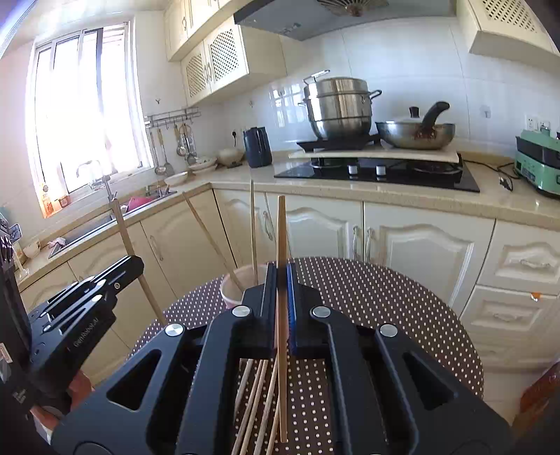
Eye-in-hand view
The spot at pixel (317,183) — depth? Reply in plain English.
Its depth is about 71.7 centimeters.
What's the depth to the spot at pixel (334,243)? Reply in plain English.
Close to 74.7 centimeters.
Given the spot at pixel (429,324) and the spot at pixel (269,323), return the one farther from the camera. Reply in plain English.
Looks like the spot at pixel (429,324).
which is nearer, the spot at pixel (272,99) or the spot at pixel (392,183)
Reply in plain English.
The spot at pixel (392,183), by the look of it.
